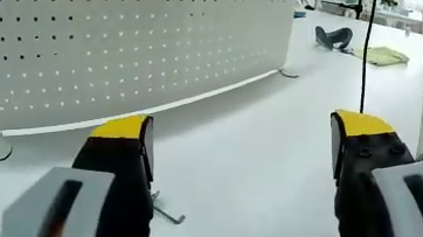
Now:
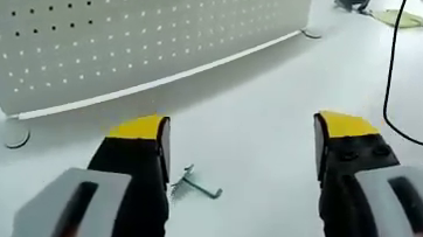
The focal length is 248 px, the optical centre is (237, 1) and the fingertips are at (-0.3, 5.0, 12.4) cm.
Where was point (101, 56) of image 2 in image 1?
[80, 86]
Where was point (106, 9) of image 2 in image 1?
[88, 43]
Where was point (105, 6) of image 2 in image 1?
[87, 40]
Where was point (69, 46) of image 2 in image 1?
[52, 73]
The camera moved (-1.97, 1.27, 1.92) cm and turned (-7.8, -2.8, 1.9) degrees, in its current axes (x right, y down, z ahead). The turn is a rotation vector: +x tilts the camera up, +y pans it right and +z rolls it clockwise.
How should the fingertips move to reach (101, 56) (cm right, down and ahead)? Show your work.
Match in image 1: (80, 86)
Lens distortion: too large to triangulate
Estimated depth ≈ 29.9 cm
Right of the camera ≈ -18.9 cm
Down from the camera ≈ 7.7 cm
Offset = (right, down, depth) − fingertips = (-18.9, 7.7, 29.9) − (-0.3, 5.0, 12.4) = (-18.6, 2.7, 17.5) cm
Between the fingers? no
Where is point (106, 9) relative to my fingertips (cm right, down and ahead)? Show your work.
Match in image 1: (88, 43)
Lens distortion: too large to triangulate
Estimated depth ≈ 29.3 cm
Right of the camera ≈ -17.2 cm
Down from the camera ≈ 1.2 cm
Offset = (right, down, depth) − fingertips = (-17.2, 1.2, 29.3) − (-0.3, 5.0, 12.4) = (-16.9, -3.8, 16.9) cm
Between the fingers? no
